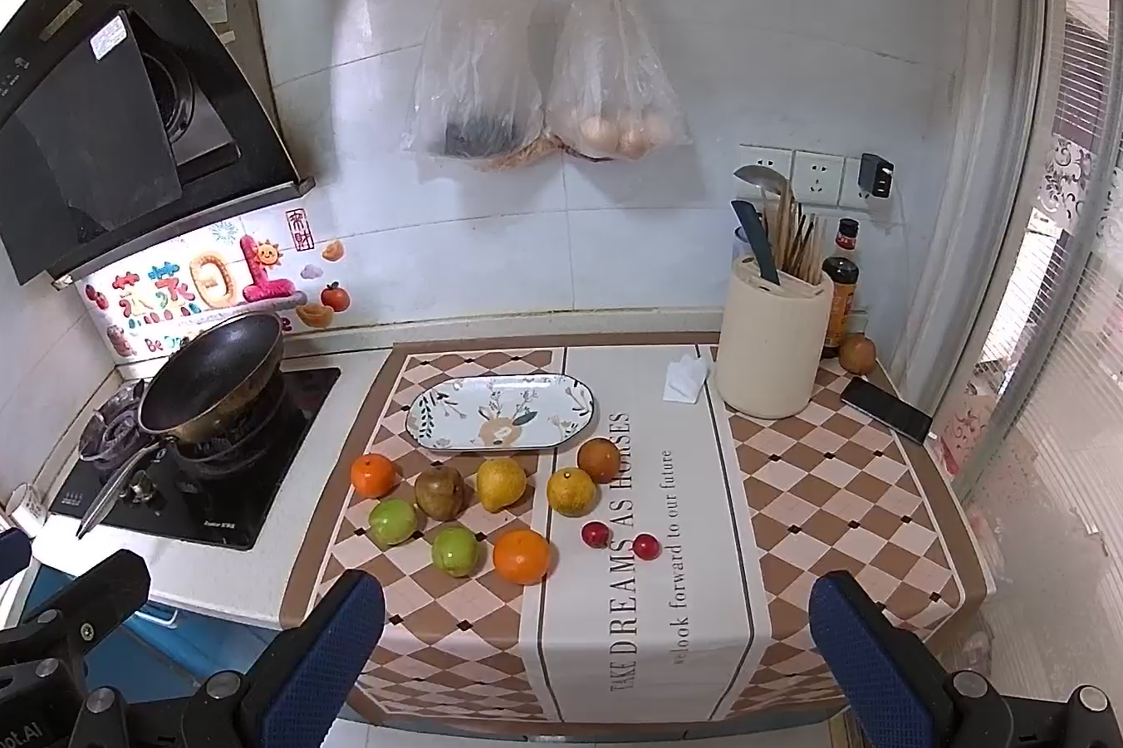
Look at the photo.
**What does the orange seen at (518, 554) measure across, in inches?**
2.5

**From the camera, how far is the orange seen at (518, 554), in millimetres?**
542

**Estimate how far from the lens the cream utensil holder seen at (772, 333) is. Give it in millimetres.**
635

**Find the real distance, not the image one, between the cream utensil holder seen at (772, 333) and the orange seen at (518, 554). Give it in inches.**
16.5

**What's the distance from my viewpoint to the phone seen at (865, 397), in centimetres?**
74.5

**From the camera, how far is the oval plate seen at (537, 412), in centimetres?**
75.0

